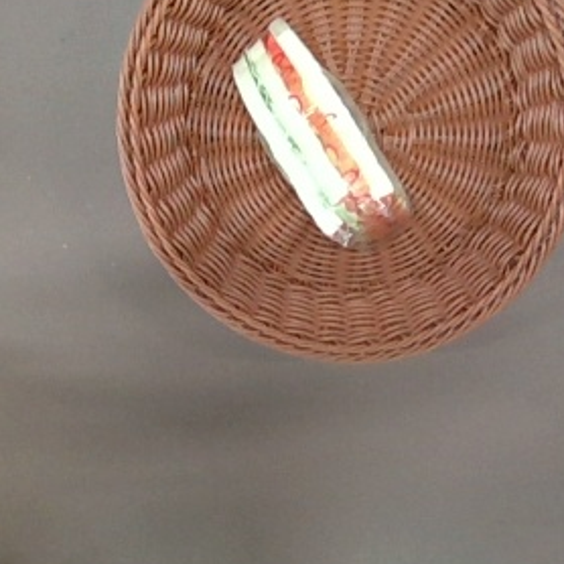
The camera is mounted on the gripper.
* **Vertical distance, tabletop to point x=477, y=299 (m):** 0.05
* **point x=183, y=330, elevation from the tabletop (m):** 0.00
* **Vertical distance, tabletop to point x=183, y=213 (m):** 0.03
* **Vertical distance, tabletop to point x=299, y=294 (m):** 0.02
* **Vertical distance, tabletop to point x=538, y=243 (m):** 0.06
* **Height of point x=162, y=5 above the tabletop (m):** 0.06
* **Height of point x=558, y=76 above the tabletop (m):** 0.05
